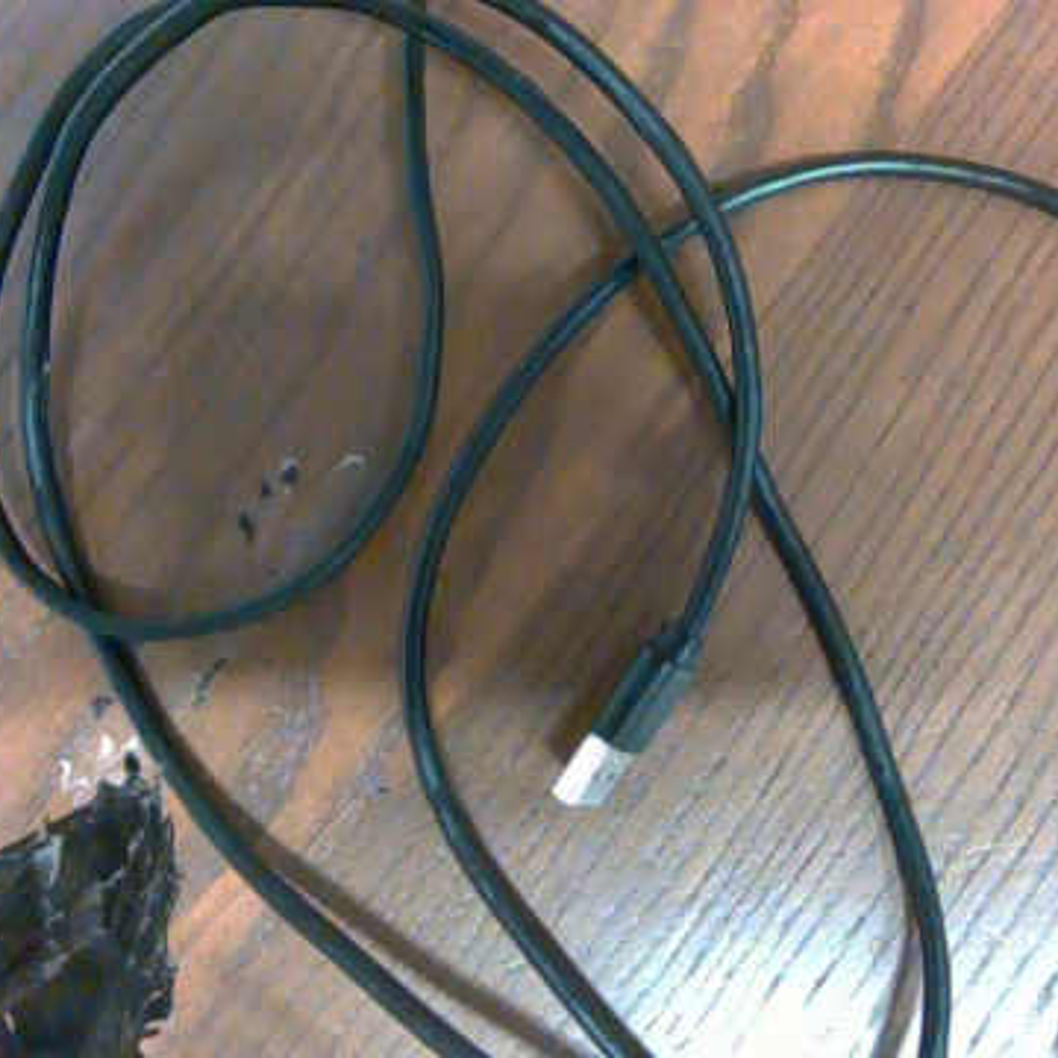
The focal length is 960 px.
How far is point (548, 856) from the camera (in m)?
0.17
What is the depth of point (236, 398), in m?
0.18
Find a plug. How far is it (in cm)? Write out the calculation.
Pixel: (659, 674)
Endpoints: (569, 804), (687, 635)
Size in the image = sqrt((687 - 569)^2 + (804 - 635)^2) = 206 px
Actual size ≈ 3.4 cm
Distance = focal length * actual size / size in the image = 960 * 3.4 / 206 = 15.8 cm
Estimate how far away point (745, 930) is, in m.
0.17
